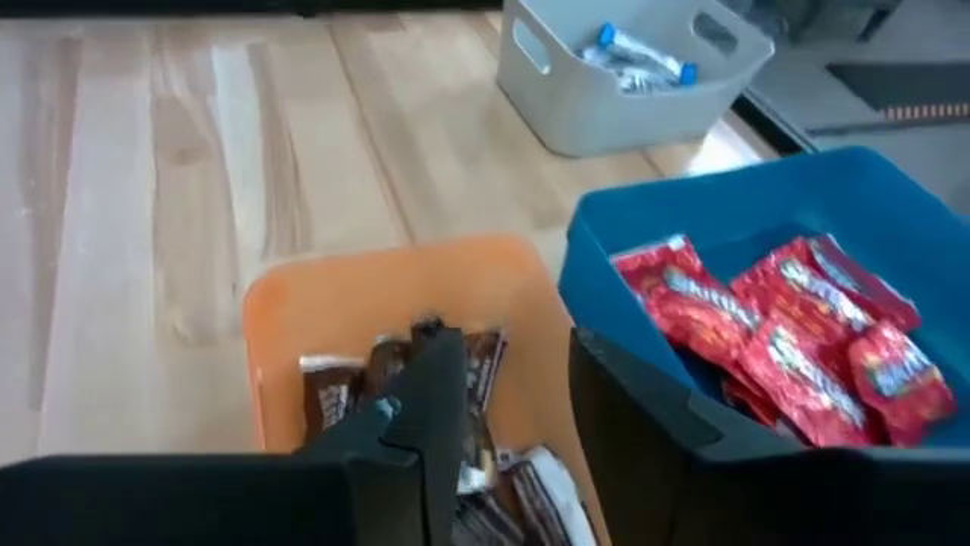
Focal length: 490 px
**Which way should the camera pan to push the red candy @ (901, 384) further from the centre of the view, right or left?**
left

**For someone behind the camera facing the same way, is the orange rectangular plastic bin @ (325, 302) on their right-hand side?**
no

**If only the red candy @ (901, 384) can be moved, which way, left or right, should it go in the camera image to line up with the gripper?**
left

